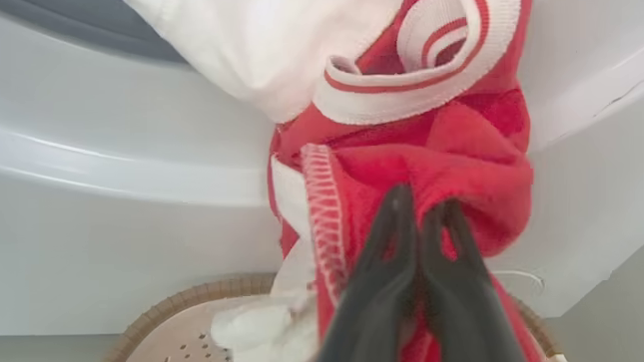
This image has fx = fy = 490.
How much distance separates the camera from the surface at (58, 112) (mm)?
It's 258 mm away.

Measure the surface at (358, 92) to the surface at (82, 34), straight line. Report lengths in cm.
Roughly 14.4 cm in a straight line.

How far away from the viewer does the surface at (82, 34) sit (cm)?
Its depth is about 22.3 cm.

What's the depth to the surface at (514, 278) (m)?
About 0.382 m from the camera.

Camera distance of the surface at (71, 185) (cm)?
28.0 cm or so.

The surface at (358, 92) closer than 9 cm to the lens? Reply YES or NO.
NO.

